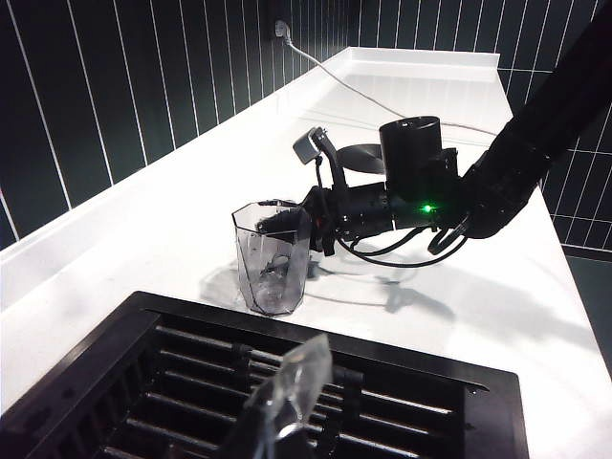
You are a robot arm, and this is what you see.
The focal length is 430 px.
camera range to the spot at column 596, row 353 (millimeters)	422
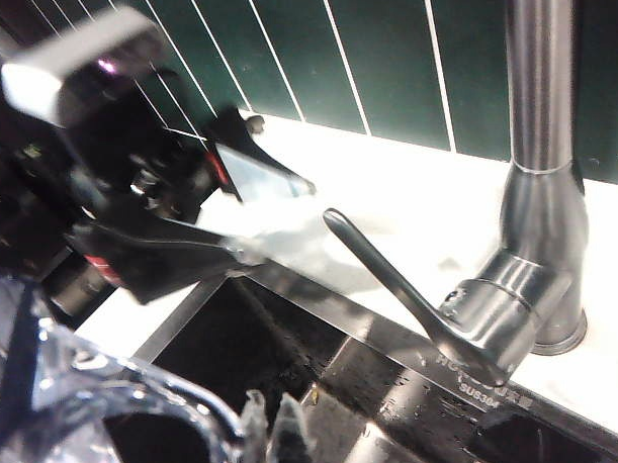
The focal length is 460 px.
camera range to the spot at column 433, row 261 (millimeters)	351
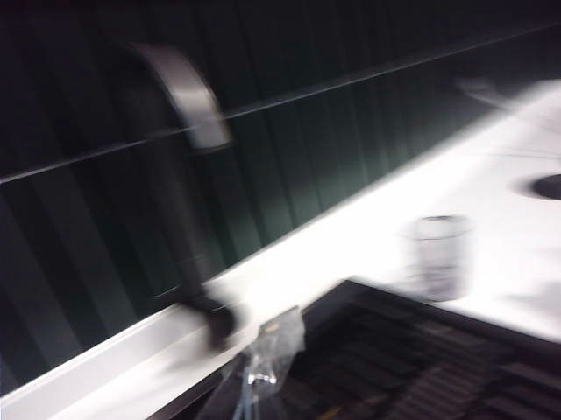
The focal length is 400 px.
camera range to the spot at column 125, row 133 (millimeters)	527
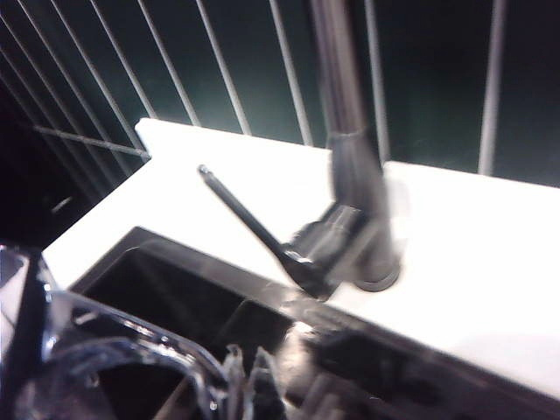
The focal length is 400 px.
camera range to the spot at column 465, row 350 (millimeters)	268
